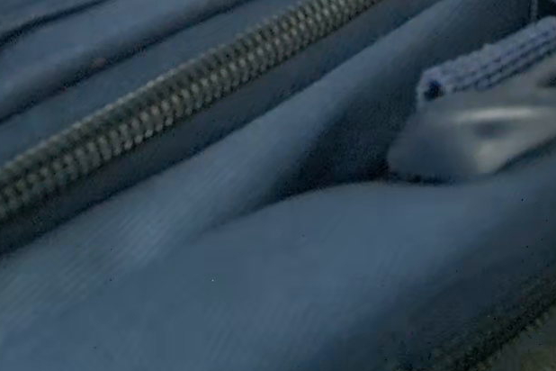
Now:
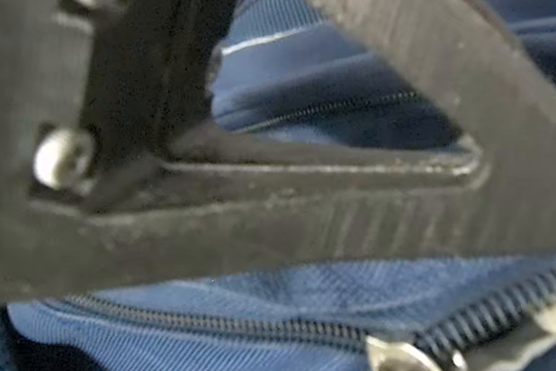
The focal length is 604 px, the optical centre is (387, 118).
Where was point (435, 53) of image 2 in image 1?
moved
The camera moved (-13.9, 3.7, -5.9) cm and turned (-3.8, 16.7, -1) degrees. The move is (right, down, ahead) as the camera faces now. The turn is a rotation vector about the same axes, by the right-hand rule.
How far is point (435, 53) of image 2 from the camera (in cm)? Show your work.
Match in image 1: it moved, so can't triangulate
Estimated depth ~ 7.0 cm
